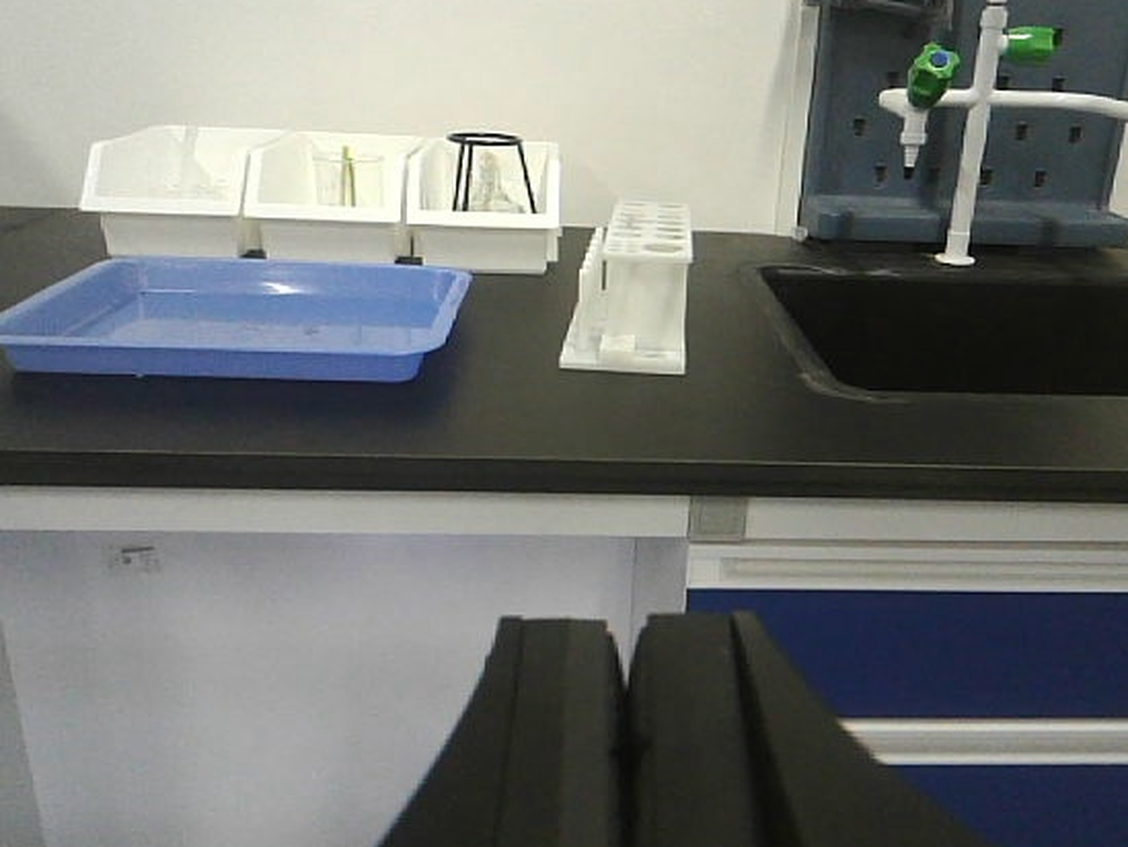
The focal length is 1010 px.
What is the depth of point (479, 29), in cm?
124.8
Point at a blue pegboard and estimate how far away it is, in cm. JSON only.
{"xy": [1050, 161], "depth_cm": 130.3}
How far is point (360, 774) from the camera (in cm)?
116.7
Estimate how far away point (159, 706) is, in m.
1.12
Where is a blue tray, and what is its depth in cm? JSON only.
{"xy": [224, 317], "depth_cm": 89.9}
